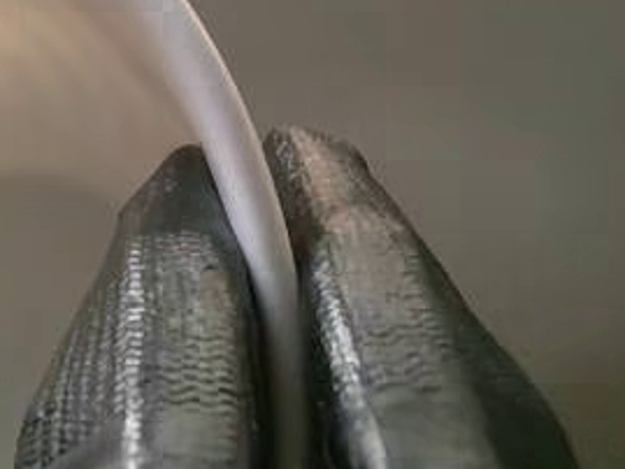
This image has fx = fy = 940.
Q1. Depth of the surface at (31,128) from the viewer, in inches?
A1. 5.2 inches

Q2. In this picture, how far from the camera is the surface at (42,212), in inches?
A2. 5.3 inches

Q3. So how far is the surface at (138,312) from the surface at (472,358), in inches?
A3. 0.9 inches

Q4. What distance is the surface at (168,302) from the camera at, in inches?
A4. 2.6 inches

Q5. How far does the surface at (537,426) lie from the point of view of this shot, in inches?
A5. 2.6 inches

Q6. How far is the surface at (140,217) to the surface at (31,128), in inches?
A6. 2.5 inches

Q7. I need the actual distance from the surface at (42,212) to the surface at (537,426), not the on-screen one. (Unit: inches)
A7. 3.5 inches

